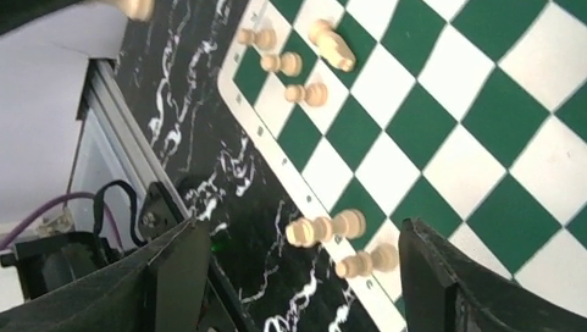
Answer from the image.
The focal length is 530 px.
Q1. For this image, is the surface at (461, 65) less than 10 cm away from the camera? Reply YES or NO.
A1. NO.

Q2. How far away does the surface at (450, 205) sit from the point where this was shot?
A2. From the lens, the surface at (450, 205) is about 27.9 cm away.

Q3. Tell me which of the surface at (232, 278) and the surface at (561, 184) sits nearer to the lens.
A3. The nearer to the camera, of the surface at (232, 278) and the surface at (561, 184), is the surface at (561, 184).

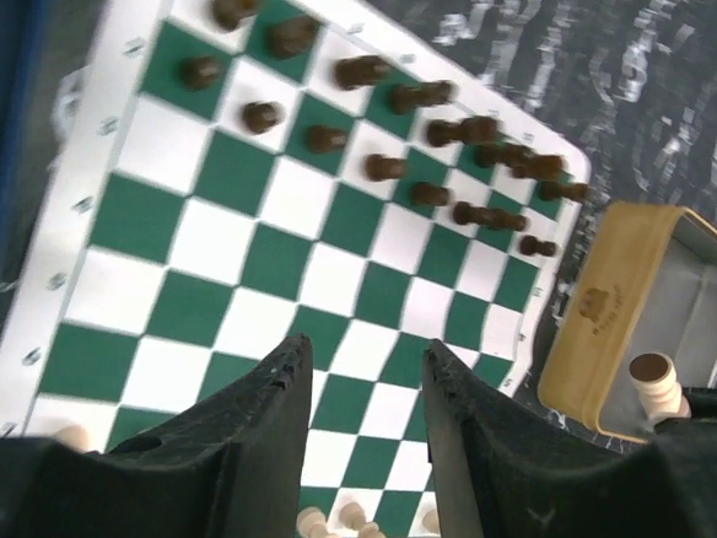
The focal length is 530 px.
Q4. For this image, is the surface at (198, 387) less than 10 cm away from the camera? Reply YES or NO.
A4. NO.

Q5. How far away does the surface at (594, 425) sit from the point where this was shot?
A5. From the lens, the surface at (594, 425) is about 38.3 cm away.

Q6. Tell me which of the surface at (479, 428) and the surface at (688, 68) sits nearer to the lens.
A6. The nearer to the camera, of the surface at (479, 428) and the surface at (688, 68), is the surface at (479, 428).

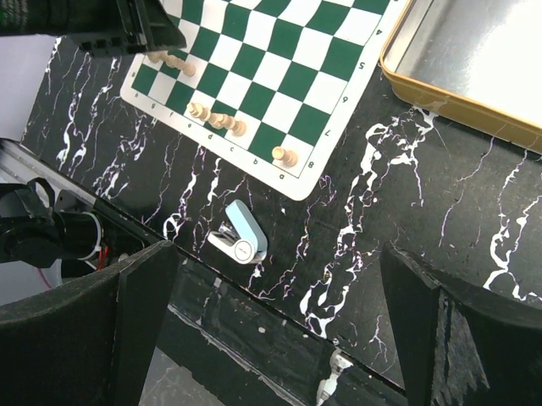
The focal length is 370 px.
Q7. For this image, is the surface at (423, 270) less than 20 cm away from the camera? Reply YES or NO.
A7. YES.

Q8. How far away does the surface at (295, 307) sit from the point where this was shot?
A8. From the lens, the surface at (295, 307) is about 37.5 cm away.

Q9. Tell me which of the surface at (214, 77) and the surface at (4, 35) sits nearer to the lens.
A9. The nearer to the camera, of the surface at (214, 77) and the surface at (4, 35), is the surface at (4, 35).

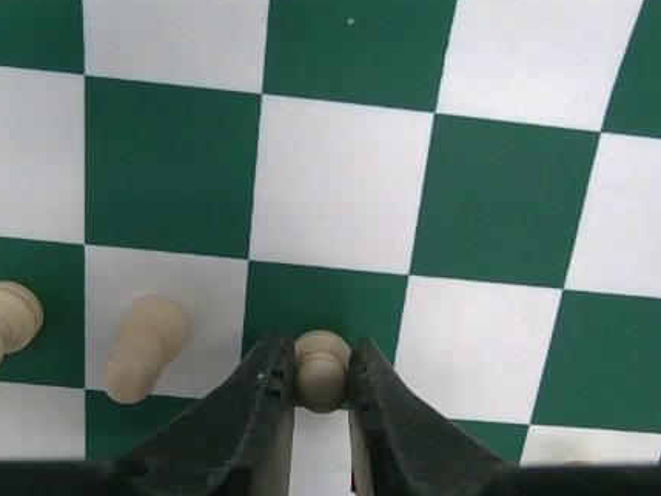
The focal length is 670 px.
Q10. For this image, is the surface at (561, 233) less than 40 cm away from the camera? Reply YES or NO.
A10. YES.

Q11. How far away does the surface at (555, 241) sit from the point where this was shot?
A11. From the lens, the surface at (555, 241) is about 15.2 cm away.

